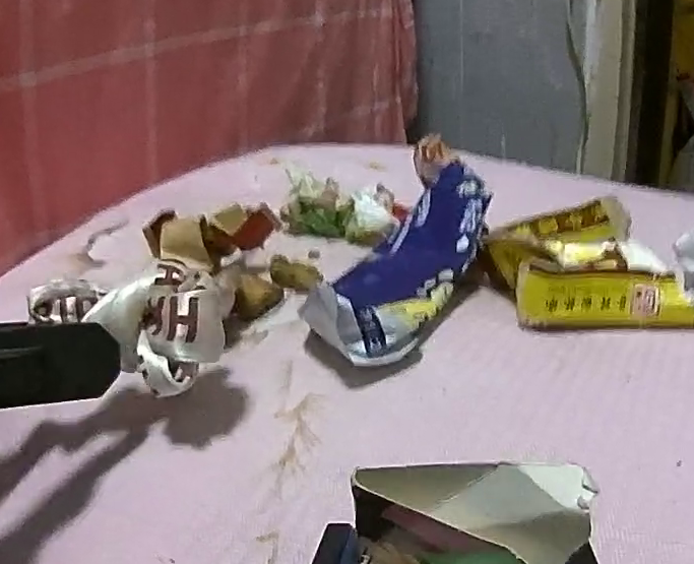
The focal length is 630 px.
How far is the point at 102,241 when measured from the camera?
1.039ft

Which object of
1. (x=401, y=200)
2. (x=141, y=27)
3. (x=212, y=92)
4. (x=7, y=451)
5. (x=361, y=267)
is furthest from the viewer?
(x=212, y=92)

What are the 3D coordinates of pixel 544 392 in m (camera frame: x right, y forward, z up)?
(0.054, 0.163, -0.030)

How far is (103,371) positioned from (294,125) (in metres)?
0.461

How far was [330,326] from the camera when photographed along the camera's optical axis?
0.557 feet

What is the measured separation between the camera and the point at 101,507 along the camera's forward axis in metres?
0.143

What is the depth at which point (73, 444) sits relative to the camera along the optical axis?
0.551ft

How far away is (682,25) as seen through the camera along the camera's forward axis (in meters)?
1.338

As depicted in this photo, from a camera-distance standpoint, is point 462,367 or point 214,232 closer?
point 462,367

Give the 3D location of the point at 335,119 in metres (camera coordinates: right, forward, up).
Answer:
(-0.015, 0.629, 0.167)

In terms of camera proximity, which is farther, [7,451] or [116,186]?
[116,186]

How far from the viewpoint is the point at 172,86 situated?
44.6 cm

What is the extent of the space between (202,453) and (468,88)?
2.357 feet

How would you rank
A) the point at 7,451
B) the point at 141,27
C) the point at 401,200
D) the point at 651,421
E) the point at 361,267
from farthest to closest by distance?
the point at 141,27 → the point at 401,200 → the point at 361,267 → the point at 7,451 → the point at 651,421

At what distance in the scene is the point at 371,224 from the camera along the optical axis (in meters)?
0.285

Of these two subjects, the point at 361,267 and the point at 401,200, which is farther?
the point at 401,200

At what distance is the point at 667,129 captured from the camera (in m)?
1.439

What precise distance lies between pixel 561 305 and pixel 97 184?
337mm

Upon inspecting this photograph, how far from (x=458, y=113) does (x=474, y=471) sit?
0.761 m

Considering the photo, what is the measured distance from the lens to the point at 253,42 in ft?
1.658

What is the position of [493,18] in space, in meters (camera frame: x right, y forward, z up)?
(0.171, 0.727, 0.338)

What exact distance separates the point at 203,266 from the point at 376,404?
0.340 feet

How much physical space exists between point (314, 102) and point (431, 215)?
14.63 inches
